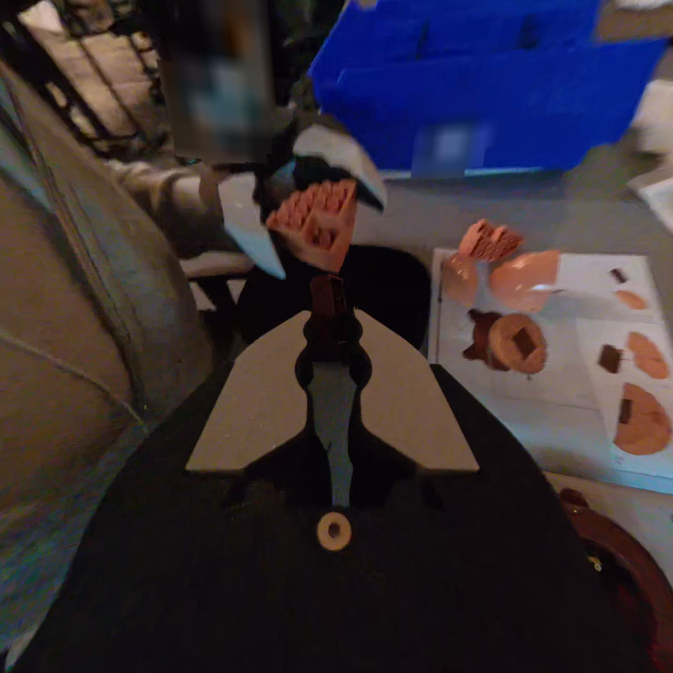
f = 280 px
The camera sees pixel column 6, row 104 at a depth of 14.2 centimetres.
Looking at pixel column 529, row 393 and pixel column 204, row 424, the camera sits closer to pixel column 204, row 424.
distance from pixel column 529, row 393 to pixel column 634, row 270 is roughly 15.7 centimetres
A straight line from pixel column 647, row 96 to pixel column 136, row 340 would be 56.5 centimetres long.
